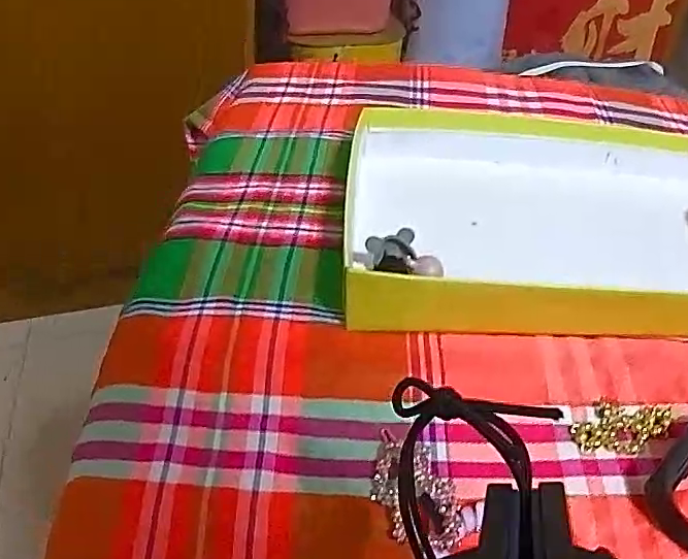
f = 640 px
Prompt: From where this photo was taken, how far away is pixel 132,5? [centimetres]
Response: 68.8 cm

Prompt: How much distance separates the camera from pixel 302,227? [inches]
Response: 13.2 in

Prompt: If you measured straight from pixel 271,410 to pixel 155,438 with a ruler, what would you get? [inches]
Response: 1.9 in

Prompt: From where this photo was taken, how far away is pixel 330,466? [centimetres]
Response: 22.9 cm

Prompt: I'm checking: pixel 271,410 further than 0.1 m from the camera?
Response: yes

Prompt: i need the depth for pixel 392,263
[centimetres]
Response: 28.6 cm

